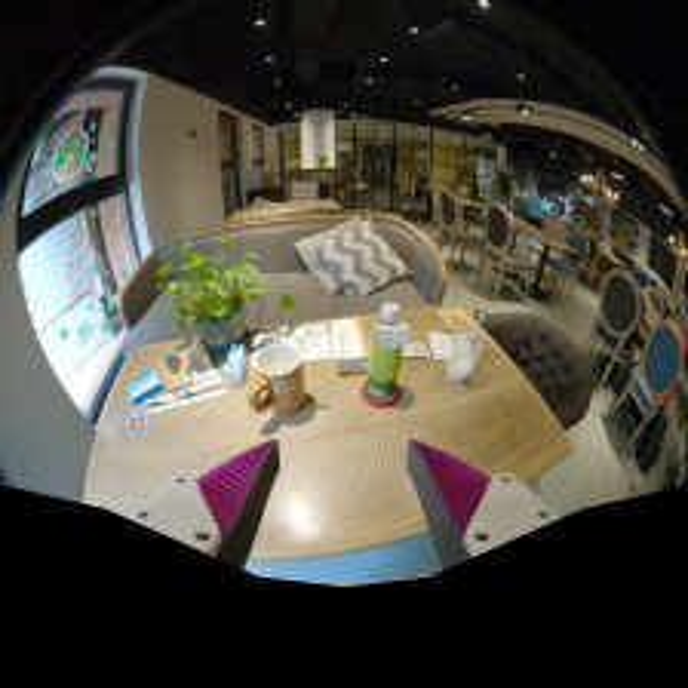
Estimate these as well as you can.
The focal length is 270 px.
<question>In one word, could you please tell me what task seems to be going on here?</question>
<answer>Tidying</answer>
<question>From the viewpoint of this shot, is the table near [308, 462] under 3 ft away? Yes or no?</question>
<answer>yes</answer>
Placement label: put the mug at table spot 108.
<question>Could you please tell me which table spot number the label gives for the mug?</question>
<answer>Table spot 108</answer>
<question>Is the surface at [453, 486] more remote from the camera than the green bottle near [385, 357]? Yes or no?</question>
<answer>no</answer>
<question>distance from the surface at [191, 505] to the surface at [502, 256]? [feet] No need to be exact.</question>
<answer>9 ft</answer>
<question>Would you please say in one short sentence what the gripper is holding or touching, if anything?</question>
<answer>The gripper is open and is not holding anything.</answer>
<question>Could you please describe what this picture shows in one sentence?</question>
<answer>A two-jawed gripper reaches over a wooden table in a café-like room, with a mug, a bottle, a potted plant and some papers on the table and a cushioned sofa behind it.</answer>
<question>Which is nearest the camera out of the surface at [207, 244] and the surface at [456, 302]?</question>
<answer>the surface at [207, 244]</answer>
